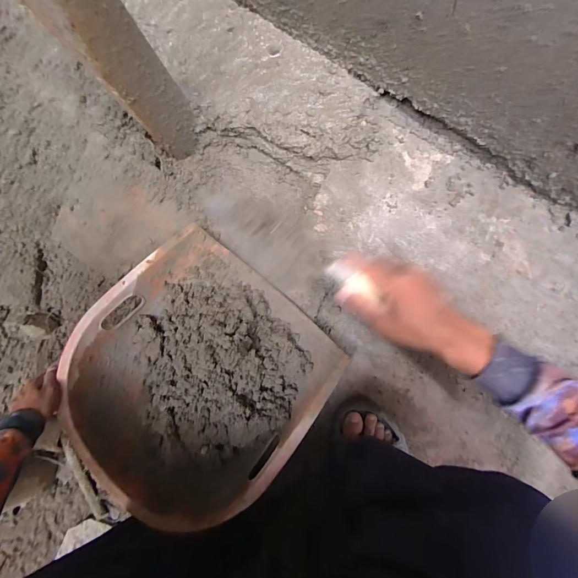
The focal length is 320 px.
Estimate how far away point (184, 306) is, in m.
0.501
